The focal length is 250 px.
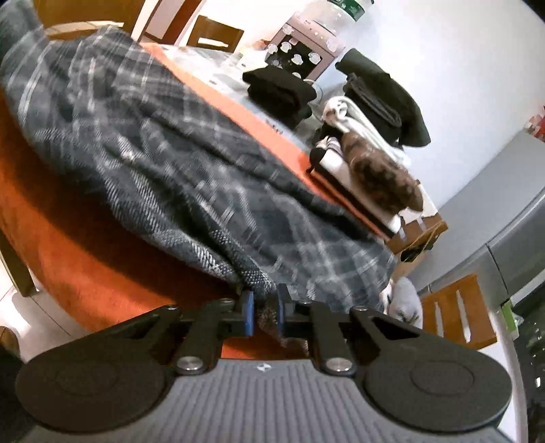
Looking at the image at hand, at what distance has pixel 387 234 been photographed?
0.529m

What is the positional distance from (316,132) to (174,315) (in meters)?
0.805

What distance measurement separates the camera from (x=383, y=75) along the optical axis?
0.534 meters

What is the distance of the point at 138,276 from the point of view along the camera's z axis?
0.186 m

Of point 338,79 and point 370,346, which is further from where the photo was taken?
point 338,79

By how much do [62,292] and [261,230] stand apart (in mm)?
218

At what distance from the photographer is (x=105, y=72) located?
25.9 cm

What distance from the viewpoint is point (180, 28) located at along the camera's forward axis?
2651 mm

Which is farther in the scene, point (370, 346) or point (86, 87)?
point (86, 87)

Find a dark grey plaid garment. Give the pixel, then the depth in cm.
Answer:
(153, 147), 23.9 cm

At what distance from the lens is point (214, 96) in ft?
1.657

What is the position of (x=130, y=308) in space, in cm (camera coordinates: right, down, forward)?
(-10.5, 6.2, 16.9)

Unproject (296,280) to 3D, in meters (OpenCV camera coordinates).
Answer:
(0.032, 0.056, 0.269)

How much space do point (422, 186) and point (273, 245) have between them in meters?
1.267

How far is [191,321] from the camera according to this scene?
0.264ft

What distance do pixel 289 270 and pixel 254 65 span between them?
0.857m

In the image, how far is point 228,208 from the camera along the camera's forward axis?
27.8 centimetres

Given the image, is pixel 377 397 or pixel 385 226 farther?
pixel 385 226
